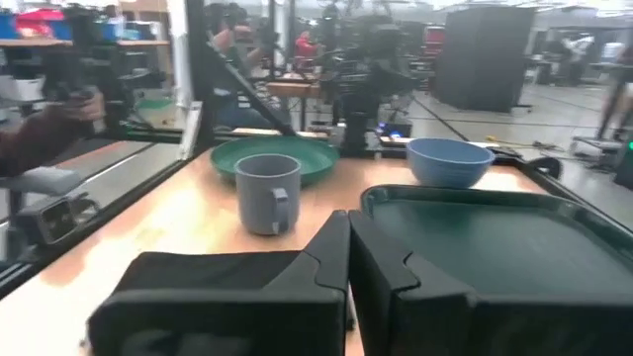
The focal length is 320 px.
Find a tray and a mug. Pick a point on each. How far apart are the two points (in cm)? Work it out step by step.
Tray: at (521, 243), depth ≈ 42.4 cm
Mug: at (260, 218), depth ≈ 40.6 cm
Difference in the image plane ≈ 34.9 cm
Depth difference = 42.4 - 40.6 = 1.8 cm
Straight-line distance = √(difference in the image plane² + depth difference²) = √(34.9² + 1.8²) = 34.9 cm
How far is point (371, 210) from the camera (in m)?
0.48
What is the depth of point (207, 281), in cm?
33.2
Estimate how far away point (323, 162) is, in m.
0.67
